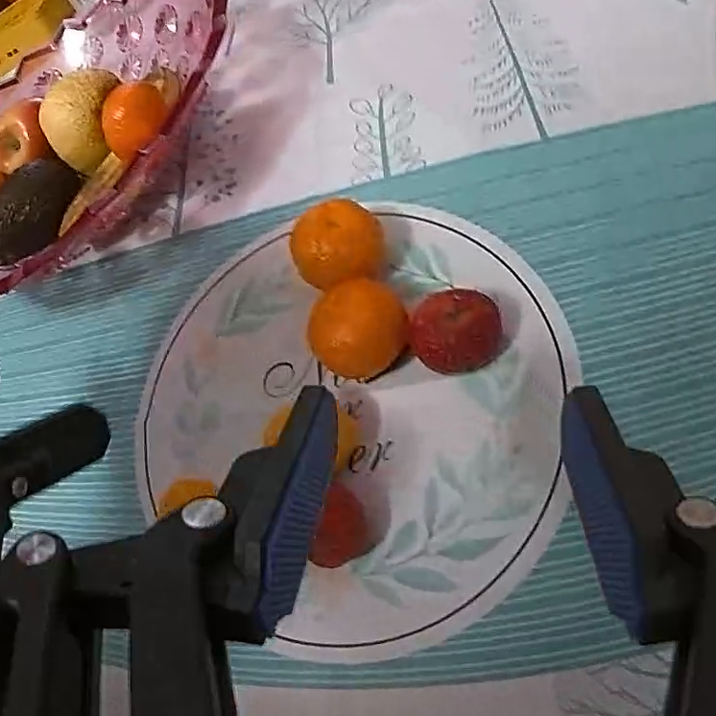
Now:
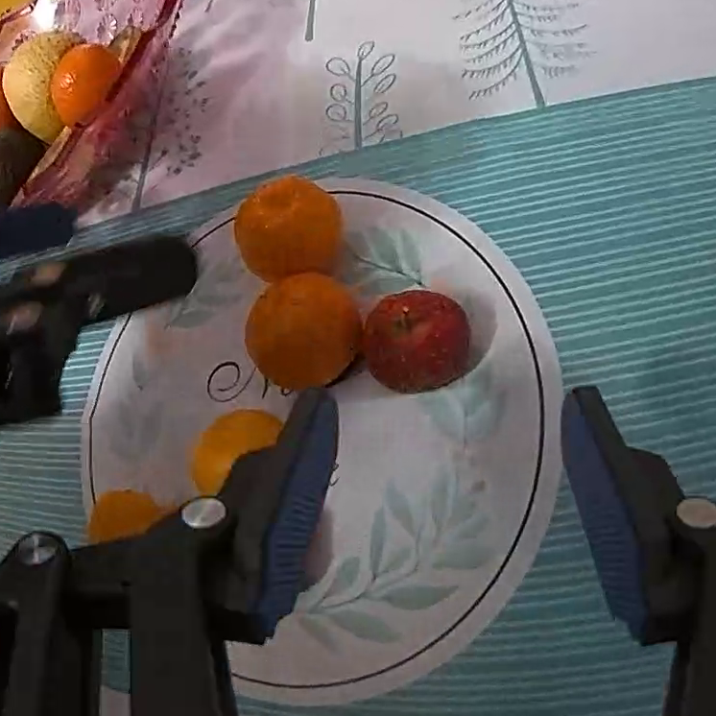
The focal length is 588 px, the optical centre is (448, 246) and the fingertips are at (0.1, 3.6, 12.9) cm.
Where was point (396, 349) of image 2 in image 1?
[441, 337]
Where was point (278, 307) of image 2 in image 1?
[335, 308]
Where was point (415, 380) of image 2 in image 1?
[457, 363]
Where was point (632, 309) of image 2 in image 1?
[634, 297]
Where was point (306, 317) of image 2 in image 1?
[359, 316]
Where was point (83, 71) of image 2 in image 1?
[133, 106]
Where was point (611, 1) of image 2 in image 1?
[598, 45]
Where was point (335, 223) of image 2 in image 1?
[379, 237]
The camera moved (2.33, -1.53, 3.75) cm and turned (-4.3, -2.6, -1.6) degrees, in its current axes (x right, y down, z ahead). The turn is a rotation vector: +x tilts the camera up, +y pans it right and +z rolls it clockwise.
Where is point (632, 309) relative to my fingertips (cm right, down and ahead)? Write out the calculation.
Match in image 1: (634, 297)
Lens distortion: small
Corrected for the turn = (634, 297) rotated by (4.3, 2.6, 1.6) degrees = (662, 259)
Shift in y = 259 - 309 = -50 px
Pixels from centre = 259 - 246 = 13 px
Depth = (focal length * move down - pixels from centre * move ahead) / shift = (588 * (-1.53) - 13 * 3.75) / (-50) = (-899.64 - 48.75) / (-50) = -948.39 / (-50) = 19.0 cm
Right of the camera: about 6.2 cm
Down from the camera: about 2.1 cm
From the fingertips = (right, down, depth) - fingertips = (6.2, 2.1, 19.0) - (0.1, 3.6, 12.9) = (6.1, -1.5, 6.1) cm
Would the fingertips close on that exact spot? no
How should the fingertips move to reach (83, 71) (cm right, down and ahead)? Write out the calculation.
Match in image 1: (133, 106)
Lens distortion: too large to triangulate
Depth: about 22.3 cm
Right of the camera: about -16.8 cm
Down from the camera: about -8.0 cm
From the fingertips = (right, down, depth) - fingertips = (-16.8, -8.0, 22.3) - (0.1, 3.6, 12.9) = (-16.9, -11.6, 9.4) cm
Would the fingertips close on that exact spot? no
